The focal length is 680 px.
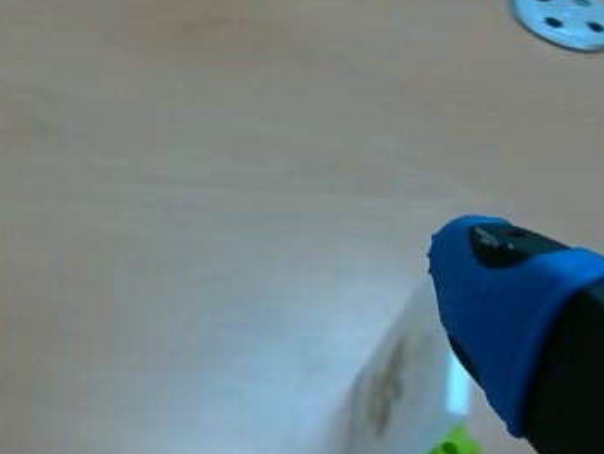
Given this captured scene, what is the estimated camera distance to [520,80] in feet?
1.473

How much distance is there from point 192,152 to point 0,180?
0.098 m

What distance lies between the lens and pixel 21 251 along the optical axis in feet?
0.974

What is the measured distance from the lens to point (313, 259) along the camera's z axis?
0.328 metres

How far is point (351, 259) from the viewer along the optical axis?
0.333 metres

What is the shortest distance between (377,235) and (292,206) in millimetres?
45

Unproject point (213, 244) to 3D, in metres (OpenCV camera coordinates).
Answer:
(-0.043, 0.008, 0.322)

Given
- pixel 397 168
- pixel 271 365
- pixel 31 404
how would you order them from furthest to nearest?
pixel 397 168
pixel 271 365
pixel 31 404

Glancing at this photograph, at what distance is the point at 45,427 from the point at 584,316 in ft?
0.733

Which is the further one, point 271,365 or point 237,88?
point 237,88

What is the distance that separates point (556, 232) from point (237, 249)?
0.172 m

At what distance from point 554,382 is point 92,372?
0.712 ft

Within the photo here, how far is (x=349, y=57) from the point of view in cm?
43.1

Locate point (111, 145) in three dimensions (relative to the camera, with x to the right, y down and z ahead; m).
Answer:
(-0.100, -0.043, 0.346)

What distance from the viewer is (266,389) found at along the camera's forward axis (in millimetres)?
283

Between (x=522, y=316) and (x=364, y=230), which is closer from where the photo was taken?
(x=522, y=316)

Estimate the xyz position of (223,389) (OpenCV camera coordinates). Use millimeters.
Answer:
(-33, 67, 279)

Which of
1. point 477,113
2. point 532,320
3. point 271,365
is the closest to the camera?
point 532,320

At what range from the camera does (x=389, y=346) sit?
0.263m

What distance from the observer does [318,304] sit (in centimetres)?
31.4

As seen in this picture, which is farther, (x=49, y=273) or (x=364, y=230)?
(x=364, y=230)

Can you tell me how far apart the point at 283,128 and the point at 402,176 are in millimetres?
70

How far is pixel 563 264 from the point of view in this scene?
3.53 inches
